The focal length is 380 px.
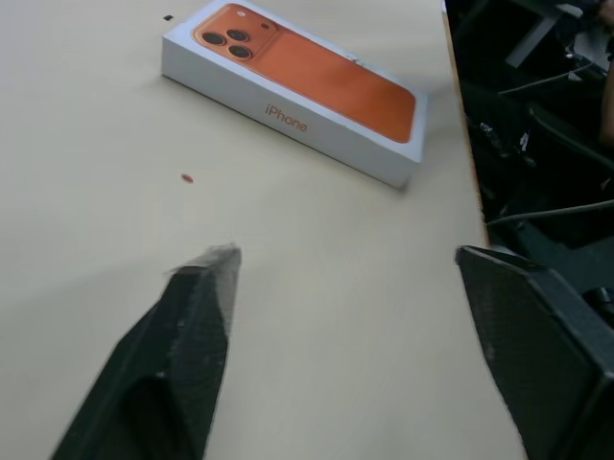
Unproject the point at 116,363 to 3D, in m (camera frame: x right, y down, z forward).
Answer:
(-0.031, 0.022, 0.062)

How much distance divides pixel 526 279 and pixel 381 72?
27.4 centimetres

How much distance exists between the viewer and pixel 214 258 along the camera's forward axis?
94 millimetres

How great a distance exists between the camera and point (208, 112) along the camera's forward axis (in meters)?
0.244

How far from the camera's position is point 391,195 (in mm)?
265

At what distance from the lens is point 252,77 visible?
0.240 meters

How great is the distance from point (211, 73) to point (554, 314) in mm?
234

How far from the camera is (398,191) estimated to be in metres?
0.270

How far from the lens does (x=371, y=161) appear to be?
0.847 ft

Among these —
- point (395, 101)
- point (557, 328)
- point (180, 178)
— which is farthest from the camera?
point (395, 101)

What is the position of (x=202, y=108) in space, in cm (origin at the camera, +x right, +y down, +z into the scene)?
(-6.8, -8.0, 24.4)

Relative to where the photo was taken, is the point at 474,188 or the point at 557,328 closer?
the point at 557,328

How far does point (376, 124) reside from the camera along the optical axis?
26.0cm

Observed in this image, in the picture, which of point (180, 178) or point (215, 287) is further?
point (180, 178)

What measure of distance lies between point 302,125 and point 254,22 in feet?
0.314

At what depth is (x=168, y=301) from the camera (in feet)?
0.230

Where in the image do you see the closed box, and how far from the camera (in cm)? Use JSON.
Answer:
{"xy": [289, 119], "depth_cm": 25.0}

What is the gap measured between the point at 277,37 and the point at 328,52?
0.136 ft
